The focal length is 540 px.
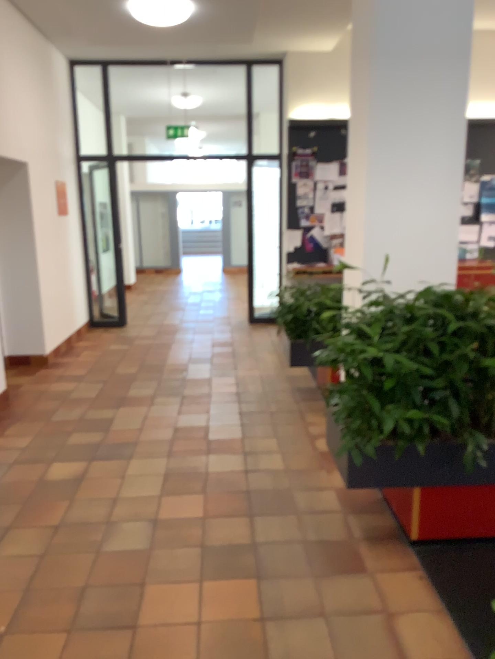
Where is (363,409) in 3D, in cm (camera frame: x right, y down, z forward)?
(55, 41, 251)

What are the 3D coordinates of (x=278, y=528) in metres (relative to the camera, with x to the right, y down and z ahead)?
(0.16, 1.05, 2.76)

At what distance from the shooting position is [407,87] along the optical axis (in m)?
3.14

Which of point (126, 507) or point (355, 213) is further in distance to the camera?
point (355, 213)

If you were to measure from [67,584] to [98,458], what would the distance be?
1228 mm

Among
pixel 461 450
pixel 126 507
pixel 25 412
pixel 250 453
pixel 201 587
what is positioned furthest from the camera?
pixel 25 412

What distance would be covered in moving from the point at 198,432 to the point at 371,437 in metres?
1.76

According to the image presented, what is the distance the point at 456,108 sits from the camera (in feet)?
10.3

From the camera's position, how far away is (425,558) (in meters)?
2.51

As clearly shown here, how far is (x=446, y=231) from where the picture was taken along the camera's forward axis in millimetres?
3322

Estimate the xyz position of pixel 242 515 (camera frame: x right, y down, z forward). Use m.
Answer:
(-0.02, 1.03, 2.88)

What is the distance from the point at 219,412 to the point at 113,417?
830 millimetres

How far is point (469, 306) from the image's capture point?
247 centimetres

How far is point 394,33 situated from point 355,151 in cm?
67

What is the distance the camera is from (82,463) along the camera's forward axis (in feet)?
11.4

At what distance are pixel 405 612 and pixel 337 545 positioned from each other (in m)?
0.48

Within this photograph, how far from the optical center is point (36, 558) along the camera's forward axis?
2541mm

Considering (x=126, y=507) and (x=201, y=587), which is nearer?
(x=201, y=587)

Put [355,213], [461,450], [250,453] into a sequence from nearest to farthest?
[461,450]
[355,213]
[250,453]

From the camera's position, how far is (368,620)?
2.13 m

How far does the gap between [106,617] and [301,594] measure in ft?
2.66

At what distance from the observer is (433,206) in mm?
3283

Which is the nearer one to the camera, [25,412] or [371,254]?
[371,254]
